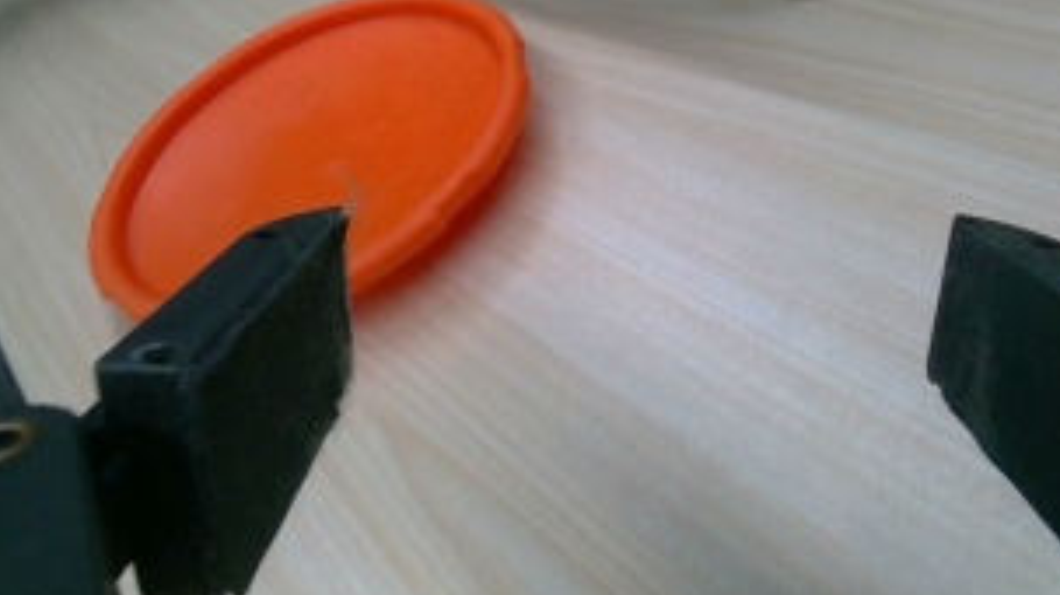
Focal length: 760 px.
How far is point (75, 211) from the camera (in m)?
0.30
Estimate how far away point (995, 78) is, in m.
0.20
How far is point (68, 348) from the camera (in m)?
0.24
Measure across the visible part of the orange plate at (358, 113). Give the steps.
True size: about 14.6 cm
Edge pixels: (121, 304), (501, 18)
Size in pixels = sqrt((501 - 121)^2 + (304 - 18)^2) = 476 px
